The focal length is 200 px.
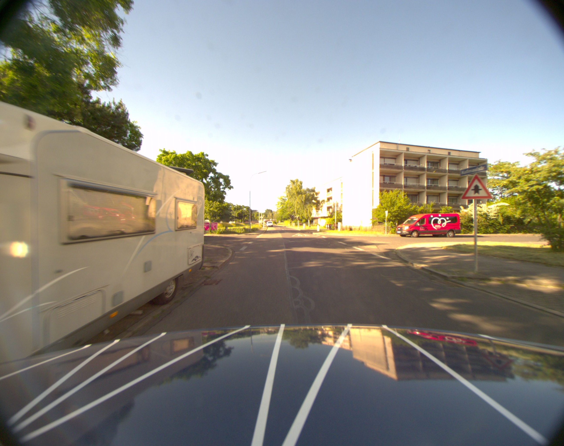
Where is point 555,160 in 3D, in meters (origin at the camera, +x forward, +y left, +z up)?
(8.15, -11.21, 2.65)

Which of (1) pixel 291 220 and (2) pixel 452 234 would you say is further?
(1) pixel 291 220

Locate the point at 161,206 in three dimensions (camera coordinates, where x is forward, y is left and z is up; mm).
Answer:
(3409, 2094, 317)

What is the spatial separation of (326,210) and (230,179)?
35.2m

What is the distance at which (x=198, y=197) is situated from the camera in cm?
490

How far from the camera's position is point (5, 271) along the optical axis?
1.50m

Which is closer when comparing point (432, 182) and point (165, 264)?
point (165, 264)

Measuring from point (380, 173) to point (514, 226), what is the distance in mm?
17433

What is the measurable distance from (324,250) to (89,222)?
1030 centimetres

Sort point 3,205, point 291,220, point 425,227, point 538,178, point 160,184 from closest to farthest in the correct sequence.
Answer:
point 3,205
point 160,184
point 538,178
point 425,227
point 291,220

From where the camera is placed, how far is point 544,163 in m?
8.29

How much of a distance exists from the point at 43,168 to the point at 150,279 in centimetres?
200

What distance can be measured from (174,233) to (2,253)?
242cm

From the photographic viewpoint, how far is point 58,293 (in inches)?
73.1

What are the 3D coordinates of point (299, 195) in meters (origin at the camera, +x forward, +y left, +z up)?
(47.07, -3.84, 7.07)

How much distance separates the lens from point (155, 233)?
128 inches

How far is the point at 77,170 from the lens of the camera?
2.00 metres

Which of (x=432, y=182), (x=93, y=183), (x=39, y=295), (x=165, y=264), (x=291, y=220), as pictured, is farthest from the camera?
(x=291, y=220)

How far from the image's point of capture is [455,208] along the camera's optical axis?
1253 inches

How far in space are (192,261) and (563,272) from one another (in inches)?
427

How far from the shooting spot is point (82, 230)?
6.80 ft

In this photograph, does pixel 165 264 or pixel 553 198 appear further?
pixel 553 198

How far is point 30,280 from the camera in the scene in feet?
5.43
